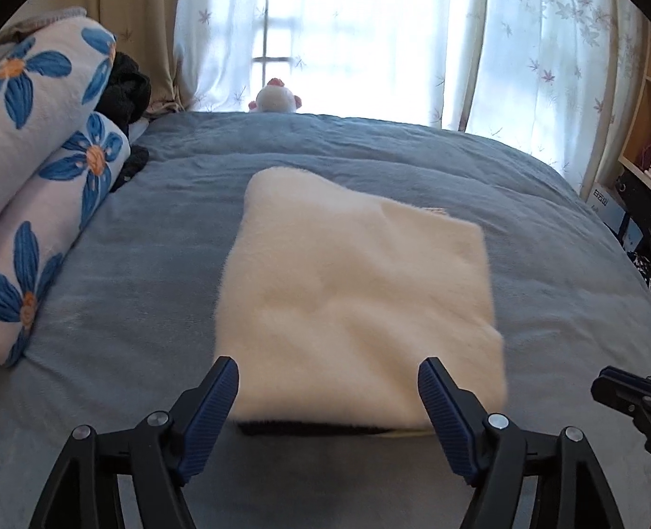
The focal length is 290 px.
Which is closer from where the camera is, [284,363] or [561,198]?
[284,363]

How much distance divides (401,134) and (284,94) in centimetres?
45.1

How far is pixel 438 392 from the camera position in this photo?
92 millimetres

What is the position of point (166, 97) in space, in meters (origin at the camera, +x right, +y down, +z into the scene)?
(-0.571, -0.623, 0.816)

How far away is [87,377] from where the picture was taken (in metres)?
0.243

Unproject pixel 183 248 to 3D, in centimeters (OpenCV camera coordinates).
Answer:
(-21.2, -2.6, 39.9)

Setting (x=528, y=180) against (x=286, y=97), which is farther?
(x=286, y=97)

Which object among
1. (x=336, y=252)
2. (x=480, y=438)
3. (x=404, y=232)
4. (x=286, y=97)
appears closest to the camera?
(x=480, y=438)

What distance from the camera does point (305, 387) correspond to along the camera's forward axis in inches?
7.70

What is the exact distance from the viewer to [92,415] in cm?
21.2

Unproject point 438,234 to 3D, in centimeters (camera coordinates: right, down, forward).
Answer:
(13.6, -3.7, 33.3)

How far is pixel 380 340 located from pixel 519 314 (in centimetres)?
27.6

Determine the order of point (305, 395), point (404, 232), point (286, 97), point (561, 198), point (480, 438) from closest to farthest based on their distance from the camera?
point (480, 438), point (305, 395), point (404, 232), point (561, 198), point (286, 97)

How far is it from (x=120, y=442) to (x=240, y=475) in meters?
0.204

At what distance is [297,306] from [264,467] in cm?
15.6

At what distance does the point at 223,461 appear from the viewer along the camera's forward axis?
0.213 m

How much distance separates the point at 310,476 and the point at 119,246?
0.443m

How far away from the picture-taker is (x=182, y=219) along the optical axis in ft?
1.458

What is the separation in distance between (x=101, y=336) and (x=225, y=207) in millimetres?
290

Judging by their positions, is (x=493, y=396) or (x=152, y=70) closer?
(x=493, y=396)

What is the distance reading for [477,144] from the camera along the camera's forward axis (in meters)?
0.869

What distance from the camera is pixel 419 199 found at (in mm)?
535

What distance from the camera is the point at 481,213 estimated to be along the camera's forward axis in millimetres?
525
